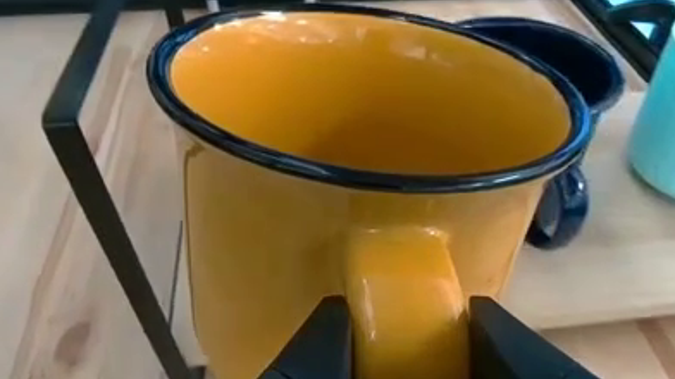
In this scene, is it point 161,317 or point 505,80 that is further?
point 161,317

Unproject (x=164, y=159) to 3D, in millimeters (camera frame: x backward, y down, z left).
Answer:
(-444, -23, 135)

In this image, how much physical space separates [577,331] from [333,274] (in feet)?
0.847

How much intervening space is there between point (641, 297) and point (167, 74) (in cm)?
26.4

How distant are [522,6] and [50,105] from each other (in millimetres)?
598

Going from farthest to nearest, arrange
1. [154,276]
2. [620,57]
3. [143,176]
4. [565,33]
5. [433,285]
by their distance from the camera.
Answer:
[620,57] → [143,176] → [154,276] → [565,33] → [433,285]

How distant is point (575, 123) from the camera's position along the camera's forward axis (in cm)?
12.6

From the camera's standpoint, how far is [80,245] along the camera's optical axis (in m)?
0.374

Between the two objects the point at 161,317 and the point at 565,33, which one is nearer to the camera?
the point at 161,317

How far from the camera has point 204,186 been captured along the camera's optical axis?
0.378ft

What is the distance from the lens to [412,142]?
181 millimetres

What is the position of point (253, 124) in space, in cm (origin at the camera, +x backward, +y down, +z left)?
(-16.8, -1.9, 2.5)

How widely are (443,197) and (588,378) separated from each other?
0.041 metres

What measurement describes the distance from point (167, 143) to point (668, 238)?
366mm

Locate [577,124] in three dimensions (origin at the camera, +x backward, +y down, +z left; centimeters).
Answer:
(-12.4, -1.4, -5.4)

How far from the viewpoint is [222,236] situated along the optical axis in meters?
0.118

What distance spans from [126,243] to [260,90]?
0.270 feet

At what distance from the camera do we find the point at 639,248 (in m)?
0.308

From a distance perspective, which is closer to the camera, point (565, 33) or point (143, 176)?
point (565, 33)

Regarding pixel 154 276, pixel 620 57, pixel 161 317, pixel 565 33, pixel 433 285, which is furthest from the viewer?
pixel 620 57

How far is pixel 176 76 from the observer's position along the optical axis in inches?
5.22

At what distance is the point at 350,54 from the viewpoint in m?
0.172

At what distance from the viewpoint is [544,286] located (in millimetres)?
290
